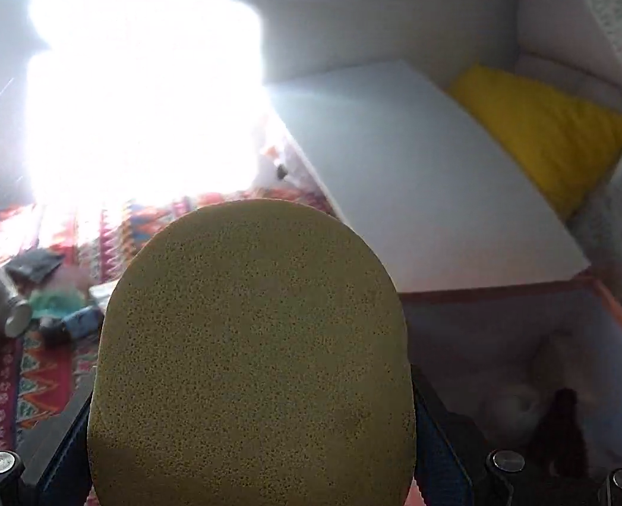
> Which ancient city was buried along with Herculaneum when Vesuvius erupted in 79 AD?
Pompeii
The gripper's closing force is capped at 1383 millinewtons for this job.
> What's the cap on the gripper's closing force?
1383 millinewtons
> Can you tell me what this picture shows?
A gripper holds a large yellowish speckled sponge-like piece in front of a bright window, with a colourful patterned cloth on the left, and an open box and a yellow cushion on the right.
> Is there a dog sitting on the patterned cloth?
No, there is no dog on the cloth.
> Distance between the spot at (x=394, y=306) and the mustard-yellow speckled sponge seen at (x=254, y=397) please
4 cm
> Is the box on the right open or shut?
The box is open.
